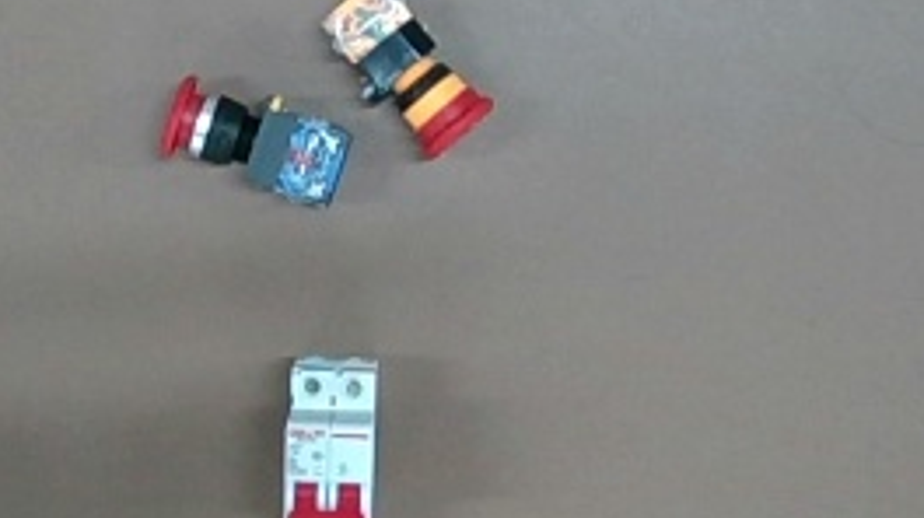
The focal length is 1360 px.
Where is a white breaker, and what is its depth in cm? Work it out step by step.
Position in the image: (334, 453)
Opposite edges: (285, 455), (376, 455)
Apparent span = 376 - 285 = 91 px
True span ≈ 3.7 cm
Depth = focal length × true span / apparent span = 1360 × 3.7 / 91 = 55.3 cm
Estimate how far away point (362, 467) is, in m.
0.547
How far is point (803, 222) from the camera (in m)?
0.607
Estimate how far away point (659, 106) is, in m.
0.605
